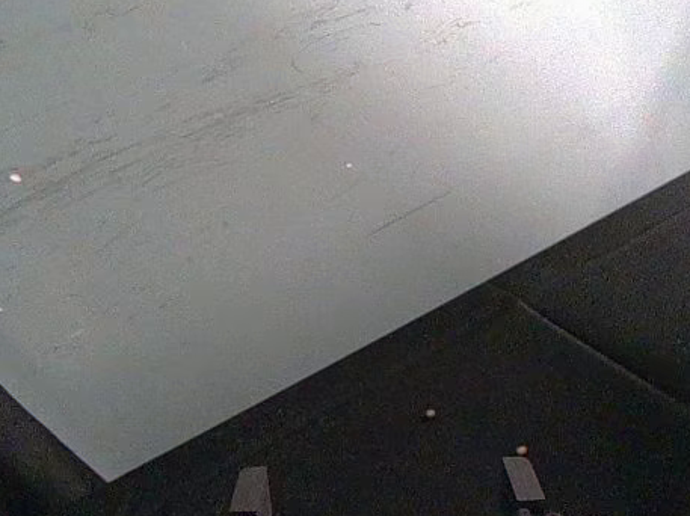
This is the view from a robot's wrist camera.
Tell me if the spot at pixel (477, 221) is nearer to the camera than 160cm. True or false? true
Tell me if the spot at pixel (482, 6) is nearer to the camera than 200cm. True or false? true
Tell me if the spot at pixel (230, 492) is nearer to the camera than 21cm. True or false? false
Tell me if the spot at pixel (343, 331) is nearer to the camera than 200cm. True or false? true
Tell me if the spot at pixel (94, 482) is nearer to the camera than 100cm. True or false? true
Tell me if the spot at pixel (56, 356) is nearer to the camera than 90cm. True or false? true
